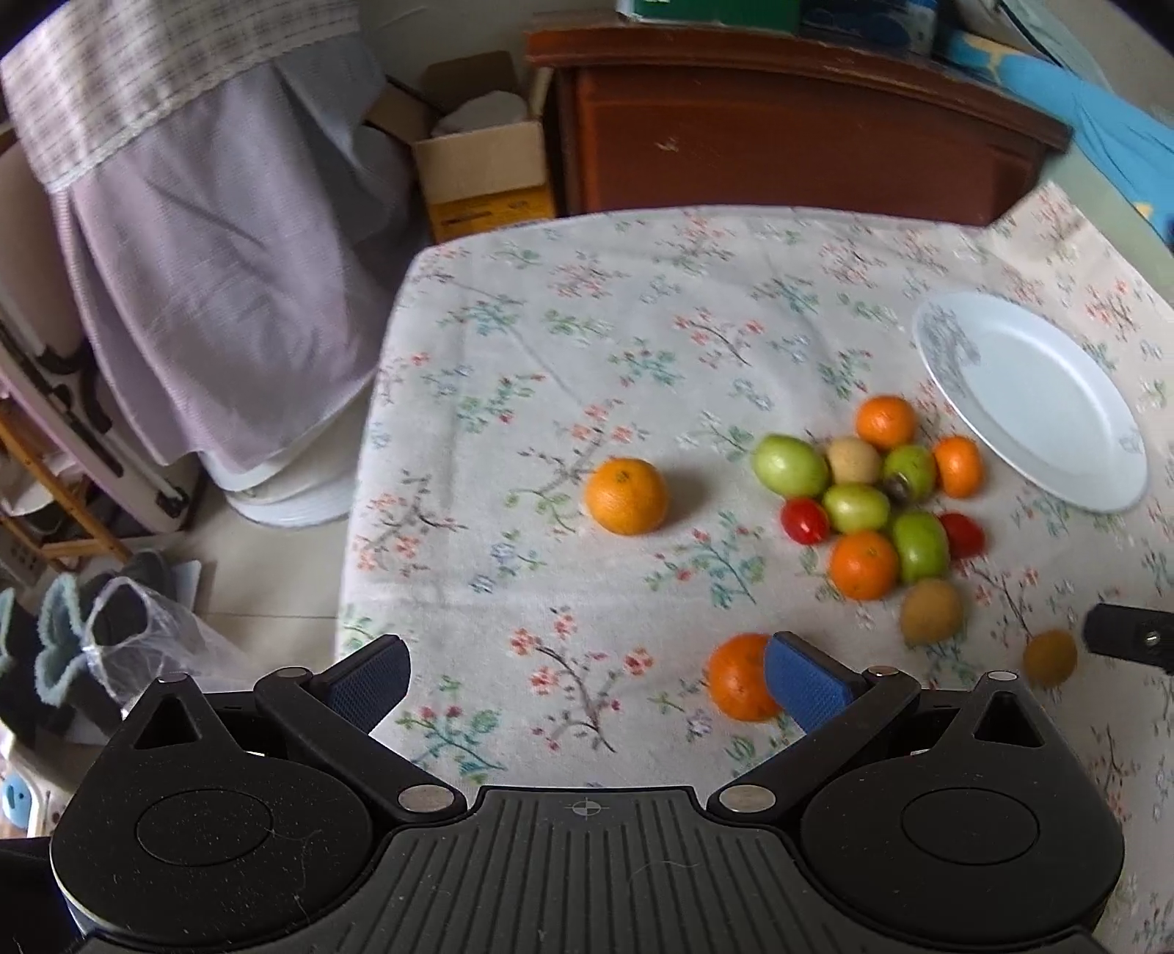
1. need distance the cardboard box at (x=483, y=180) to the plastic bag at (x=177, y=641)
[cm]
54.1 cm
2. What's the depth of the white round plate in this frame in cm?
28.6 cm
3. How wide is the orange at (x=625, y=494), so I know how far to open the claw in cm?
3.5 cm
